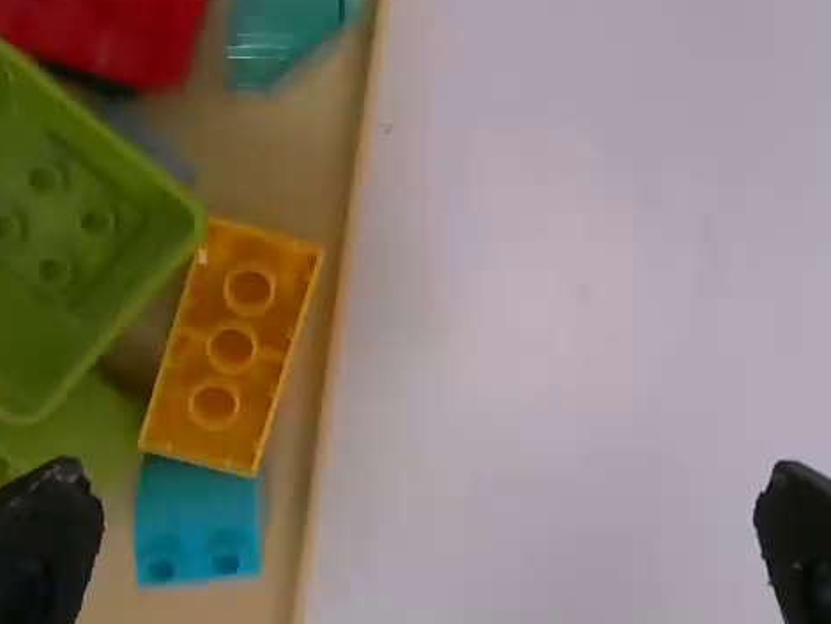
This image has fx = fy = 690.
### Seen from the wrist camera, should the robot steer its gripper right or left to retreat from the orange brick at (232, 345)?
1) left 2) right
2

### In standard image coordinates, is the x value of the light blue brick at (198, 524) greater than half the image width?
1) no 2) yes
1

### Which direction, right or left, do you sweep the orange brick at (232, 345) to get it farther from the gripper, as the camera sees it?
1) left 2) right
1

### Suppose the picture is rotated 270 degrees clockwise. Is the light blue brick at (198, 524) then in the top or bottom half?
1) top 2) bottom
2

